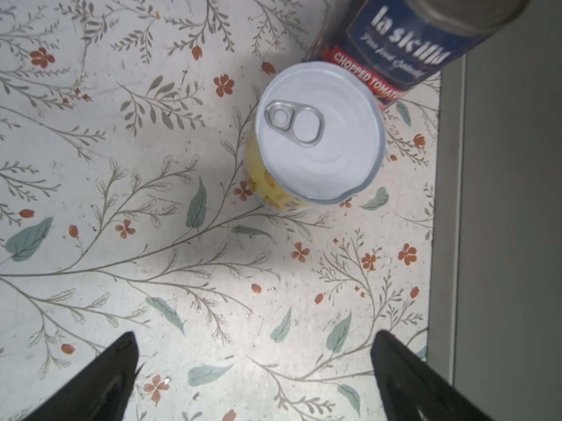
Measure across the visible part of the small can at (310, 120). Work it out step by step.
Physical size ≈ 7.3 cm
Edges: (301, 63), (324, 204)
Size in pixels = √((324 - 301)² + (204 - 63)²) = 143 px
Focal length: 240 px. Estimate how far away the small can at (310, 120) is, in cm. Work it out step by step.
Depth = focal length × physical size / size in pixels = 240 × 7.3 / 143 = 12.3 cm
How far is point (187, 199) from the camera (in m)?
0.176
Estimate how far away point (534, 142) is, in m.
0.149
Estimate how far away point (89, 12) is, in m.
0.176
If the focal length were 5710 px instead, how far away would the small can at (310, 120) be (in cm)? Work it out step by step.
Depth = focal length × physical size / size in pixels = 5710 × 7.3 / 143 = 291.5 cm
